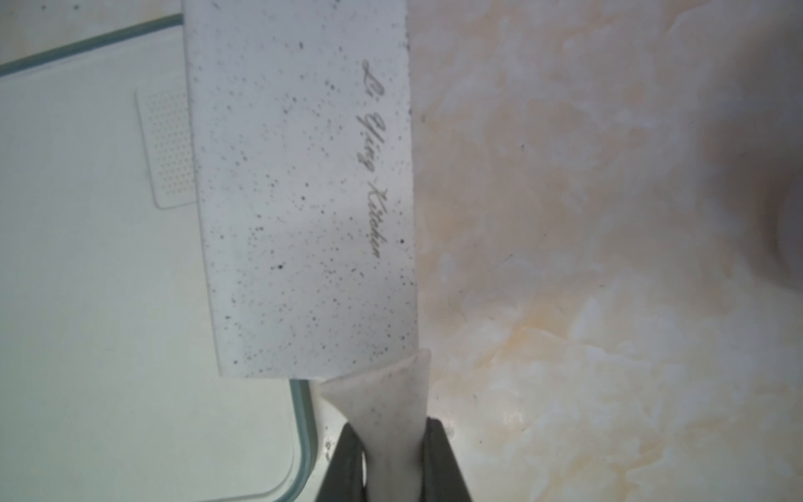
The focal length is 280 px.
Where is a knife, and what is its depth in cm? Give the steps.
Pixel: (304, 196)
Opposite edges: (204, 257), (413, 243)
Span in pixels = √((413 − 204)² + (257 − 243)²) = 209 px
True span ≈ 6.7 cm
Distance from the camera = focal length × true span / span in pixels = 280 × 6.7 / 209 = 9.0 cm
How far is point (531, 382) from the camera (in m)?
0.16
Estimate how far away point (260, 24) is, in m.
0.08
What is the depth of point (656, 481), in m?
0.16
